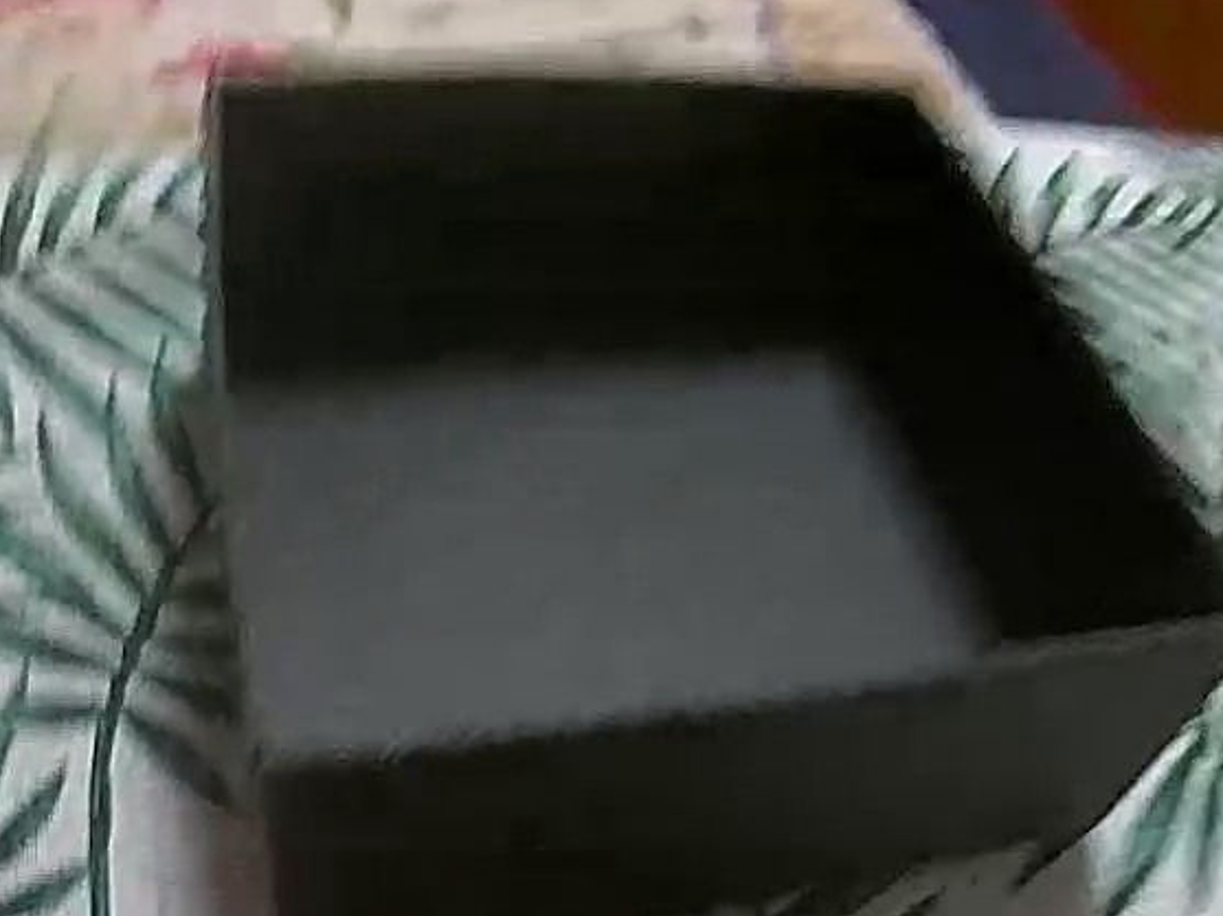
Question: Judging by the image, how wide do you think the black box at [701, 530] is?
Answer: About 142 mm across.

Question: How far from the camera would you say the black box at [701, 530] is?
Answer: About 230 mm from the camera.

